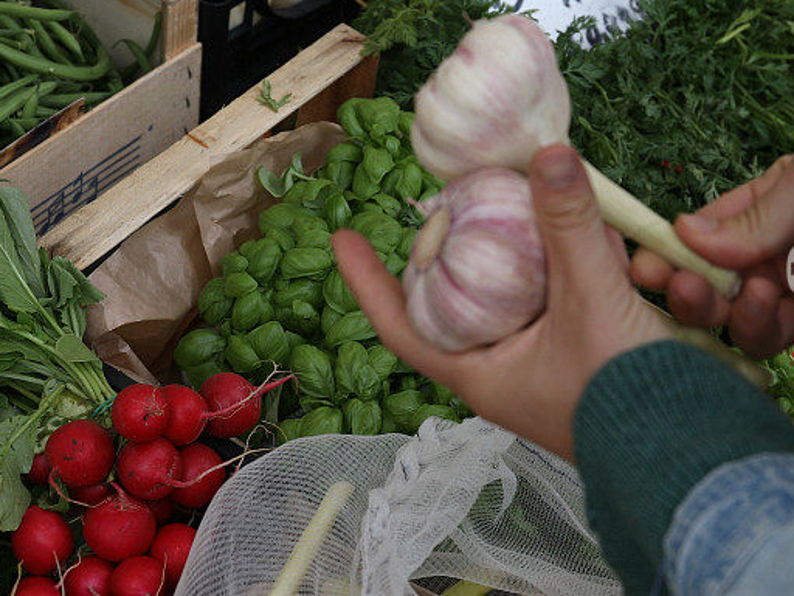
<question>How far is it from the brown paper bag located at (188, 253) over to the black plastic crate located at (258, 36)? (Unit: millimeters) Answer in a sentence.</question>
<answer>The 3D distance between the brown paper bag located at (188, 253) and the black plastic crate located at (258, 36) comes to 245 mm.</answer>
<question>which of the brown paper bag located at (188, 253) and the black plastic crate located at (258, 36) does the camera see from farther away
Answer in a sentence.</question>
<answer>Between the black plastic crate located at (258, 36) and the brown paper bag located at (188, 253), the one that lies farther from the camera is the black plastic crate.</answer>
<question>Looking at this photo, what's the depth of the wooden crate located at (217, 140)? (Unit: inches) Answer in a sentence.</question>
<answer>Along the camera's viewing axis, the wooden crate located at (217, 140) is 37.0 in out.</answer>
